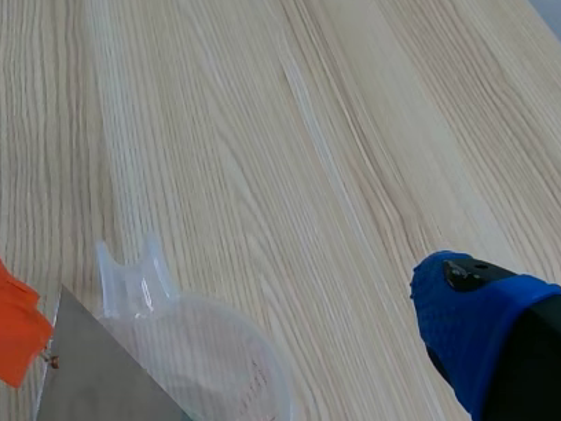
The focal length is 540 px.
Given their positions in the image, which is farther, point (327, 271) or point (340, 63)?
point (340, 63)

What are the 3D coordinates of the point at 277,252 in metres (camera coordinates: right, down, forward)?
(-0.002, 0.026, 0.328)

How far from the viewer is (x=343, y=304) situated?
0.314 m

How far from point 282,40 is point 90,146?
17.9 centimetres

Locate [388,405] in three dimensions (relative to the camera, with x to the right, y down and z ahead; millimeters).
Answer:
(58, 104, 284)

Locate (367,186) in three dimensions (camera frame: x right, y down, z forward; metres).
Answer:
(0.058, -0.016, 0.367)

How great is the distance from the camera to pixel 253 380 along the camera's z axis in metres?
0.278

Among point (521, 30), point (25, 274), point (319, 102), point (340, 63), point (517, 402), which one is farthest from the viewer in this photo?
point (521, 30)

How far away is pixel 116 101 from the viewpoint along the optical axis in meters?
0.378

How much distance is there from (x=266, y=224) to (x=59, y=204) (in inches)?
5.03

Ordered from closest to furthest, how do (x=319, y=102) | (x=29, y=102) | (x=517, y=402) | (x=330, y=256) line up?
(x=517, y=402) → (x=330, y=256) → (x=29, y=102) → (x=319, y=102)

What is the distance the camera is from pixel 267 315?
0.303 metres

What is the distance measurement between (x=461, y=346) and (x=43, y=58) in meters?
0.383

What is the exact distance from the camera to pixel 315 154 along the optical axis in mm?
377

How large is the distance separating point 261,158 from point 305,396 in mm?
161

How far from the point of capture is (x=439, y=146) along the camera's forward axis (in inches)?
15.66

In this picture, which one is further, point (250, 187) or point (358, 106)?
point (358, 106)

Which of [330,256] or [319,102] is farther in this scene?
[319,102]

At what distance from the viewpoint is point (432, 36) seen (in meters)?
0.469

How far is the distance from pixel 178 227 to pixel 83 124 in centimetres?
10.5

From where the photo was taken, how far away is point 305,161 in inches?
14.62

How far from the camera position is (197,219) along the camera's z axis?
332 mm

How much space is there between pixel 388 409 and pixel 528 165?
0.709ft
